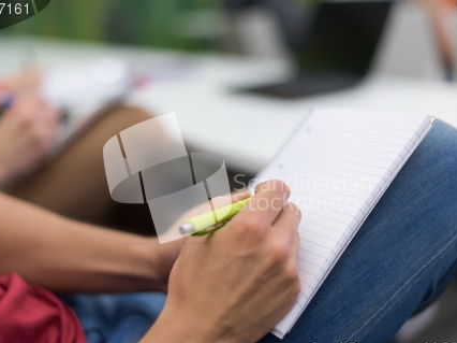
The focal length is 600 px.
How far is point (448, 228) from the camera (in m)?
0.51
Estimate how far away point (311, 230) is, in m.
0.49
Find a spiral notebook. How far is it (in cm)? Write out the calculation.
Position in the image: (339, 182)
Edges: (273, 332), (373, 113)
Size in the image = √((373 − 273)² + (332 − 113)²) = 241 px
Real size ≈ 20.2 cm
Distance = focal length × real size ÷ size in the image = 600 × 20.2 ÷ 241 = 50.3 cm
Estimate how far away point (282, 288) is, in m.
0.45
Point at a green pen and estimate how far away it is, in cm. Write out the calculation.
Position in the image: (211, 218)
Edges: (180, 232), (251, 198)
Size in the image = √((251 − 180)² + (232 − 198)²) = 79 px
Real size ≈ 5.6 cm
Distance = focal length × real size ÷ size in the image = 600 × 5.6 ÷ 79 = 42.5 cm
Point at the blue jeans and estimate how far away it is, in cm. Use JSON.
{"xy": [368, 263], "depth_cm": 49.6}
